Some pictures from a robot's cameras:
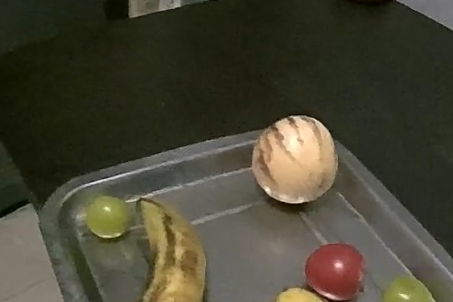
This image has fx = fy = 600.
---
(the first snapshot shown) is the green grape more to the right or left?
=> Left
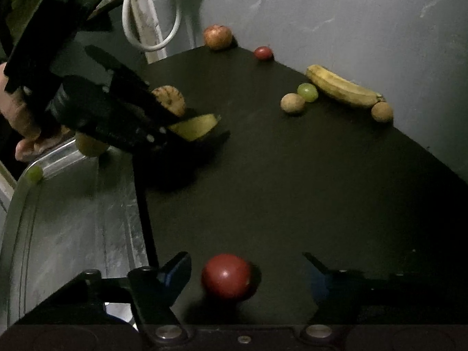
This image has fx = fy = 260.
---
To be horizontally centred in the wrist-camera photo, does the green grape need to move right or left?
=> Right
